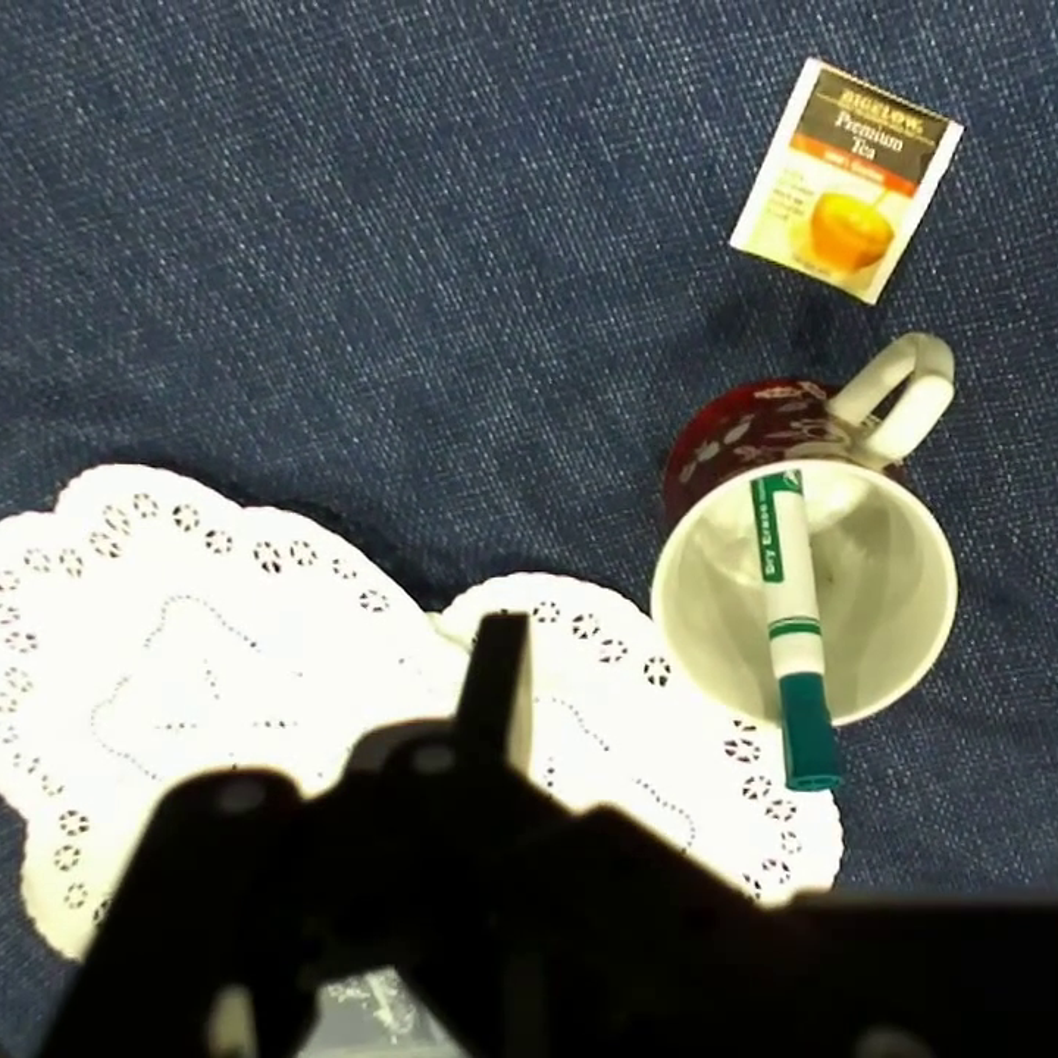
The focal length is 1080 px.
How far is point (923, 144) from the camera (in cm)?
35.8
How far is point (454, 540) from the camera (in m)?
0.43
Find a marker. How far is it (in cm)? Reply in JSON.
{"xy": [792, 610], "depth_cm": 35.8}
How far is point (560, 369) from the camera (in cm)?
39.9
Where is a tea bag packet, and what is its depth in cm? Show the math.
Location: (850, 184)
Edge pixels: (769, 150), (921, 217)
Span in the image = sqrt((921 - 769)**2 + (217 - 150)**2) = 166 px
Real span ~ 5.7 cm
Distance from the camera = focal length * real span / span in the image = 1080 * 5.7 / 166 = 37.1 cm
